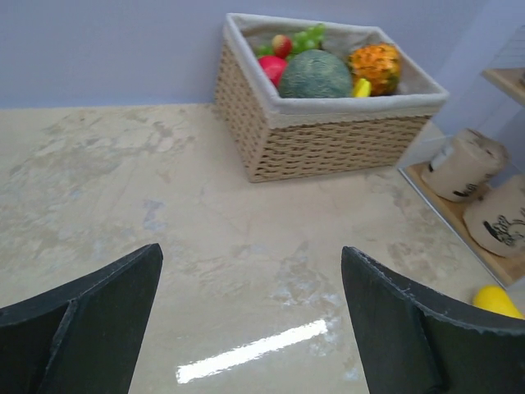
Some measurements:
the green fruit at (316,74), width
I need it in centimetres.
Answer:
10.3
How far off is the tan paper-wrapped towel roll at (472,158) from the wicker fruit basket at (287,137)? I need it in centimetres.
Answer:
34.9
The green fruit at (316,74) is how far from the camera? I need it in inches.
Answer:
18.6
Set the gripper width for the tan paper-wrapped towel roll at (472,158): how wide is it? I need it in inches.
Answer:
3.9
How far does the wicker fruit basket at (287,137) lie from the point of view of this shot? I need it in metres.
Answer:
0.501
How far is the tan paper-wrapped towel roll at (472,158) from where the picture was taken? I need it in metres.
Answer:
0.573
